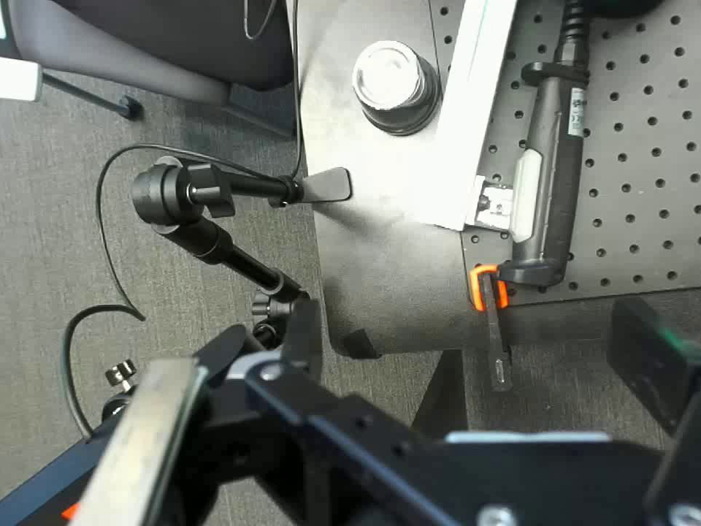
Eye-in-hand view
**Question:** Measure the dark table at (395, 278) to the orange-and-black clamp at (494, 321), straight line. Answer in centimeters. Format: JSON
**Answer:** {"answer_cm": 10}

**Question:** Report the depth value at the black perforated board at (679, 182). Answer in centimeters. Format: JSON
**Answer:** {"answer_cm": 43}

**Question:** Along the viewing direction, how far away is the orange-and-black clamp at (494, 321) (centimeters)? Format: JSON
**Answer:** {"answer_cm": 47}

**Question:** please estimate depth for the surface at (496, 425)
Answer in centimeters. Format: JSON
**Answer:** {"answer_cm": 122}

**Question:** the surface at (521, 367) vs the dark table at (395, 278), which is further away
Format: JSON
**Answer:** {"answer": "surface at (521, 367)"}

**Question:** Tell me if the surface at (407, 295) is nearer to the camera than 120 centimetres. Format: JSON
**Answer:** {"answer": true}

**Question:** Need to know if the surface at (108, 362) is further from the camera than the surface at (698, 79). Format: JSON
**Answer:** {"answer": true}

